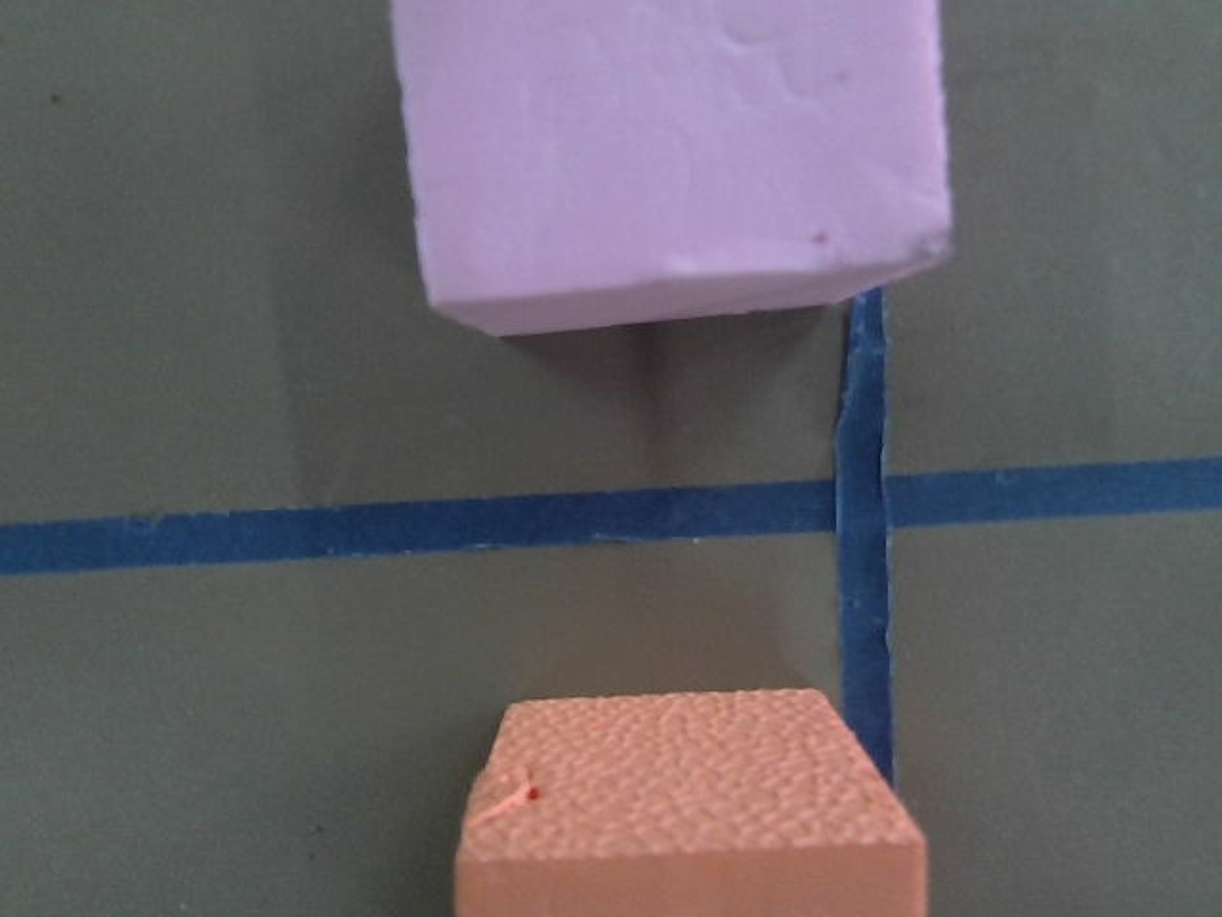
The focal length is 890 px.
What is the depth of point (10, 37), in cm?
16.0
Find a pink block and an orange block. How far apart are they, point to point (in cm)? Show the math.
Pink block: at (669, 151), depth: about 10.4 cm
Orange block: at (688, 805), depth: about 12.0 cm
Difference across the image: about 8.3 cm
Depth difference = 12.0 - 10.4 = 1.6 cm
Straight-line distance = sqrt(difference across the image^2 + depth difference^2) = sqrt(8.3^2 + 1.6^2) = 8.5 cm
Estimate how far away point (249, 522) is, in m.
0.17
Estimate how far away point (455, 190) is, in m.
0.10
